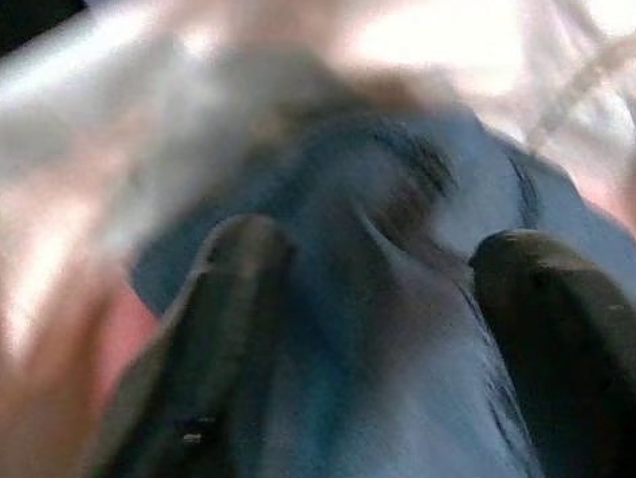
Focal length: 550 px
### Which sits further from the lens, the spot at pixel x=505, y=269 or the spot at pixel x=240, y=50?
spot at pixel x=240, y=50

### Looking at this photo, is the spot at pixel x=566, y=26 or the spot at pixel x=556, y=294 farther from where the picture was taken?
spot at pixel x=566, y=26

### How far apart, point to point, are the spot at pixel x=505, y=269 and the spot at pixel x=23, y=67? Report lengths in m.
0.157

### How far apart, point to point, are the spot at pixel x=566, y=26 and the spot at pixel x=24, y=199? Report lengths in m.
0.234

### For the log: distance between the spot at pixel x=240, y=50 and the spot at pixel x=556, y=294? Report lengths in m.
0.176

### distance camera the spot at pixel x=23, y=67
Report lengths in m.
0.169

